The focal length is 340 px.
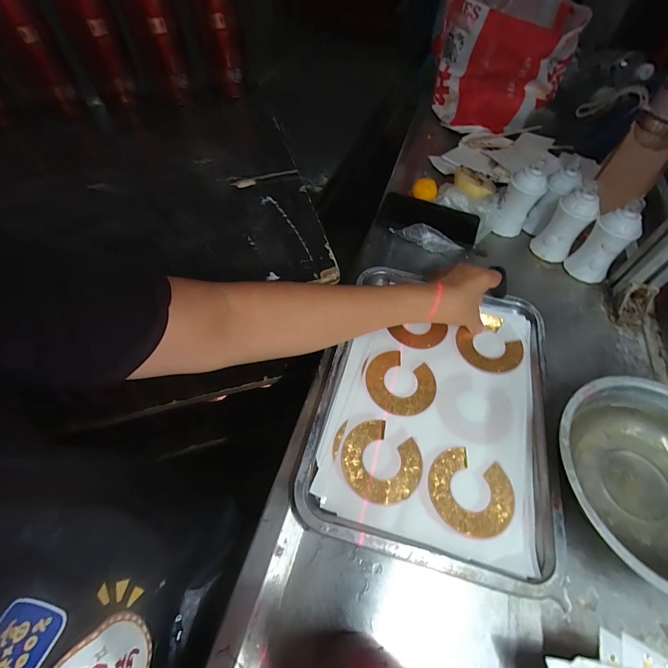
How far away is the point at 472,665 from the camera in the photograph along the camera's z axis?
0.927ft

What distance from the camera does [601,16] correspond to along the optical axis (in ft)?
3.585

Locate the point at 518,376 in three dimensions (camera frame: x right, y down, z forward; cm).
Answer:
(22.7, 5.3, 42.1)

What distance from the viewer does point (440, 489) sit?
349 millimetres

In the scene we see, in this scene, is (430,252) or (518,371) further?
(430,252)

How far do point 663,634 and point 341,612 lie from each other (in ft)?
0.923

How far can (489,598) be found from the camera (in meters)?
0.310

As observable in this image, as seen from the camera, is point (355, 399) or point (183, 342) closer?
point (183, 342)

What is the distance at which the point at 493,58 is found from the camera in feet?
2.233

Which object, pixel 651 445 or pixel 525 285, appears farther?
pixel 525 285

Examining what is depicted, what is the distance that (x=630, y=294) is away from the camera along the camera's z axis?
49.5cm

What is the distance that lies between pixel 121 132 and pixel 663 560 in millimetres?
1026

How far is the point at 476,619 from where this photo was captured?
0.301 m

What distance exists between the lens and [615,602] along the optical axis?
1.019 feet

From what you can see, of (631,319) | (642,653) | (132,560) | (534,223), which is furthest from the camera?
(534,223)

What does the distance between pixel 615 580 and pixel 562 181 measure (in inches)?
20.61

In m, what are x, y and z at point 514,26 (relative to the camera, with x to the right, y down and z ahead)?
(0.344, -0.587, 0.652)

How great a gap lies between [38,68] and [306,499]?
2.742 ft

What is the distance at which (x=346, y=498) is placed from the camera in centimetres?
33.9

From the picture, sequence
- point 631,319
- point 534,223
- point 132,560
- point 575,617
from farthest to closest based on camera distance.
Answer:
point 534,223 > point 631,319 > point 575,617 > point 132,560

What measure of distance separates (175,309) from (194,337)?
0.099 ft

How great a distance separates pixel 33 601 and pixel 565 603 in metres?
0.394

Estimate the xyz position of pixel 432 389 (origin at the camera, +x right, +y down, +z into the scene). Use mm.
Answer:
(119, 68, 413)
